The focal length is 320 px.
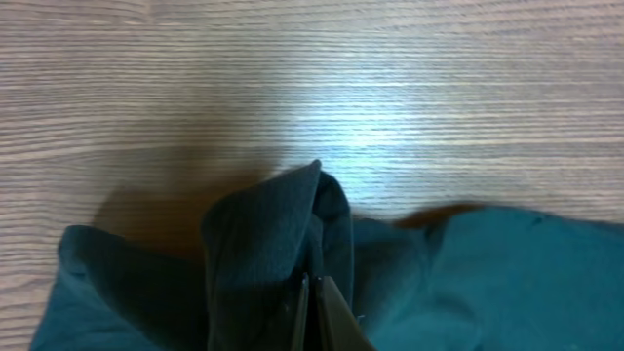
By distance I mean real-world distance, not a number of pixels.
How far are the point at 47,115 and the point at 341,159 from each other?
0.656 feet

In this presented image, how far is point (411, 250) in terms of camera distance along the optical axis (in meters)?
0.230

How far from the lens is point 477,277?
243mm

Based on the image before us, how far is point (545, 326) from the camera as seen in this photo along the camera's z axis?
254mm

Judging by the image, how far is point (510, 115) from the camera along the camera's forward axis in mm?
238

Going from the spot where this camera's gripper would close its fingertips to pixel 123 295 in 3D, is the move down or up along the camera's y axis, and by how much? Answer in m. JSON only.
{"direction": "down", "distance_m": 0.043}

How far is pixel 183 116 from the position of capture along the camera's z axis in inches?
8.50

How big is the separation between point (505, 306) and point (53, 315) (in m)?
0.333

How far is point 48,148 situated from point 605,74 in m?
0.409

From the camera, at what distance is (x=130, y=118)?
0.698ft

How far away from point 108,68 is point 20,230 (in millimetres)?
125

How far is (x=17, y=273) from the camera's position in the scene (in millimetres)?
215

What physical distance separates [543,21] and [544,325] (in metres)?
0.237

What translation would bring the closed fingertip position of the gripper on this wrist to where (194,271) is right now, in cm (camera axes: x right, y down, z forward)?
(-8.1, 3.2, 12.1)

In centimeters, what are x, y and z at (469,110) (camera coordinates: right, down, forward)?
(11.6, -4.9, 23.4)

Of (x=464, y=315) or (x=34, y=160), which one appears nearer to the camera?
(x=34, y=160)

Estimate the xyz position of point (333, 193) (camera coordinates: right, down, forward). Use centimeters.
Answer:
(1.4, 1.2, 22.0)

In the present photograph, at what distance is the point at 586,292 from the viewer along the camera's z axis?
0.253 meters

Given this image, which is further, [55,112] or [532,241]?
[532,241]

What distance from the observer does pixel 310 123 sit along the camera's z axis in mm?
224

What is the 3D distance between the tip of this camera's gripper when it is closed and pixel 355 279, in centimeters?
13.6

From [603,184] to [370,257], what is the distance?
199 millimetres

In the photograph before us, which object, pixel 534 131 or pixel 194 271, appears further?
pixel 534 131

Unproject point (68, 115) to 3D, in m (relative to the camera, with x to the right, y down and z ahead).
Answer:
(-0.163, -0.041, 0.209)

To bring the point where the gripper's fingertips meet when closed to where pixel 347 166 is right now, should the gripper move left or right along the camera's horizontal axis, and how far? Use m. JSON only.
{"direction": "right", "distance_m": 0.026}
